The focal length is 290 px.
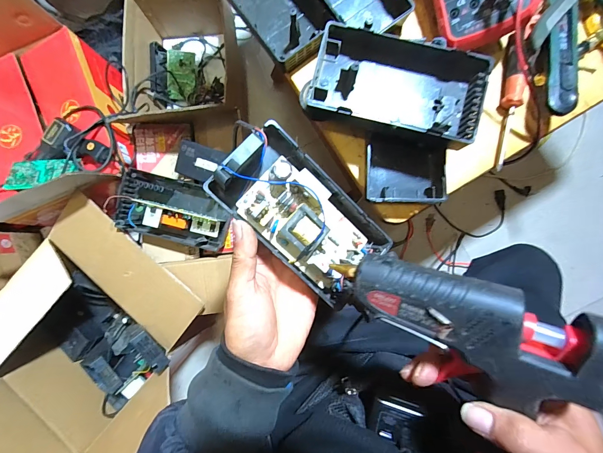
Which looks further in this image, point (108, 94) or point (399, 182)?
point (108, 94)

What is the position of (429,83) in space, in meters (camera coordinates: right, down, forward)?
(0.138, -0.154, 0.317)

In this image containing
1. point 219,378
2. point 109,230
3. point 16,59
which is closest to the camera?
point 219,378

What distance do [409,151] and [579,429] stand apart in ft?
0.877

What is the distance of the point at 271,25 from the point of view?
363mm

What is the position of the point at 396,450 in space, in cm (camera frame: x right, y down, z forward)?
(9.0, 21.2, 28.0)

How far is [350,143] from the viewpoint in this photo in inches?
13.82

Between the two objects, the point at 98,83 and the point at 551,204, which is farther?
the point at 551,204

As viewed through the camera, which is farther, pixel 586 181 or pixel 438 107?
pixel 586 181

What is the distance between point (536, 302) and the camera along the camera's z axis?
490 millimetres

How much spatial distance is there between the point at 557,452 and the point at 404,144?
0.280 meters

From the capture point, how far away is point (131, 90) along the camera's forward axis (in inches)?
30.06

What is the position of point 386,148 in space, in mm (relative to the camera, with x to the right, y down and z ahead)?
(98, -89, 338)

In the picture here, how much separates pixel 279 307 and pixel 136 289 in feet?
1.508

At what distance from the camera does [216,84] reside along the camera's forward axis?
869mm

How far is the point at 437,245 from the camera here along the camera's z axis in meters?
0.866

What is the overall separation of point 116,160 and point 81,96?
18.1 cm

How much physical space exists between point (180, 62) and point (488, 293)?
97.8cm

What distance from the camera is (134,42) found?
0.786m

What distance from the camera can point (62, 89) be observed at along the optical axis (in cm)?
69.6

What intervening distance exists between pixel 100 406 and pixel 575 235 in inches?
52.64

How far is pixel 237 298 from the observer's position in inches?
9.82

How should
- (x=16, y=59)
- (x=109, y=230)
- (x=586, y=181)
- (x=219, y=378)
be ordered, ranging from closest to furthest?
(x=219, y=378)
(x=109, y=230)
(x=16, y=59)
(x=586, y=181)
